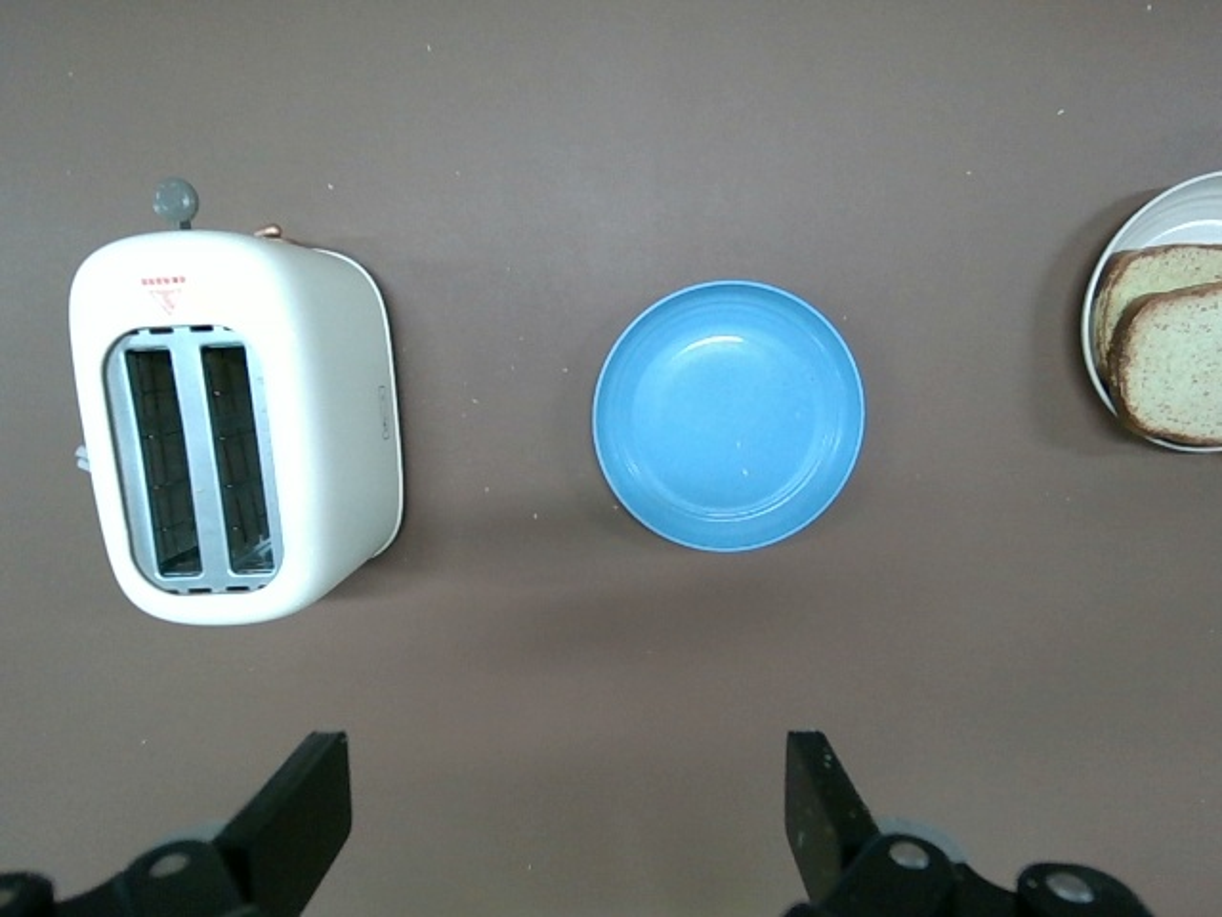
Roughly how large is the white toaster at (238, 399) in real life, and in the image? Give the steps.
True size ≈ 21.1 cm
Edges: (216, 232), (267, 617)
Apparent size = √((267 − 216)² + (617 − 232)²) = 388 px
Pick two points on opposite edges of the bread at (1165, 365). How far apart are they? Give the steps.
True size ≈ 10.1 cm
Edges: (1165, 293), (1165, 438)
Apparent size = 438 − 293 = 145 px
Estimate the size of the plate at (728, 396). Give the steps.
True size ≈ 19.8 cm
Edges: (592, 416), (863, 416)
Apparent size = 863 − 592 = 271 px
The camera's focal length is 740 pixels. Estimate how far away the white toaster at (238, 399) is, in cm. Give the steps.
Depth = focal length × true size ÷ apparent size = 740 × 21.1 ÷ 388 = 40.2 cm
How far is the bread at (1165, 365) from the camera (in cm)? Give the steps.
Depth = focal length × true size ÷ apparent size = 740 × 10.1 ÷ 145 = 51.5 cm
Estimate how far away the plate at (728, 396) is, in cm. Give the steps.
Depth = focal length × true size ÷ apparent size = 740 × 19.8 ÷ 271 = 54.1 cm
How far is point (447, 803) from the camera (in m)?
0.614
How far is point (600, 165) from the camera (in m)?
0.530
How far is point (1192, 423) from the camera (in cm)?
51.3
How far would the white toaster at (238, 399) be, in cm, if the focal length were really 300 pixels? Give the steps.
Depth = focal length × true size ÷ apparent size = 300 × 21.1 ÷ 388 = 16.3 cm
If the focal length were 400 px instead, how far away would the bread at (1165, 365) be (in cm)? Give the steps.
Depth = focal length × true size ÷ apparent size = 400 × 10.1 ÷ 145 = 27.9 cm
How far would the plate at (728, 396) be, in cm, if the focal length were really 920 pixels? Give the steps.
Depth = focal length × true size ÷ apparent size = 920 × 19.8 ÷ 271 = 67.2 cm
